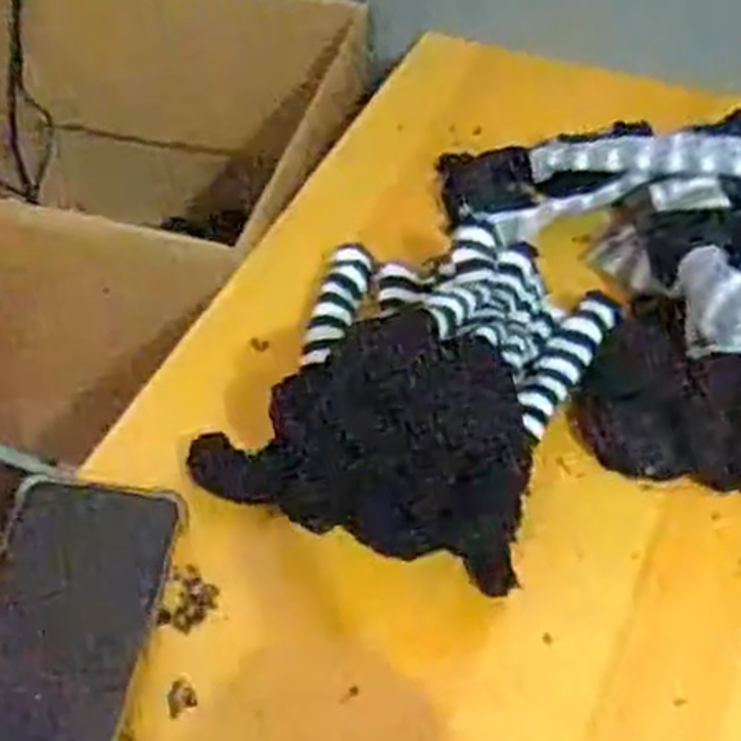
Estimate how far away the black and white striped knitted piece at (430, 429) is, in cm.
53.7
